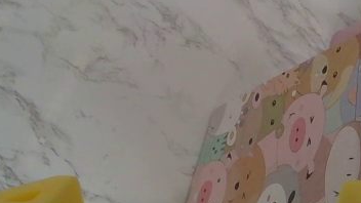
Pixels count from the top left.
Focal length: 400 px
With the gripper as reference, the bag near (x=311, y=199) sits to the right.
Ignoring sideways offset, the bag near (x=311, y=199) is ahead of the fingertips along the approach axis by eleven centimetres.
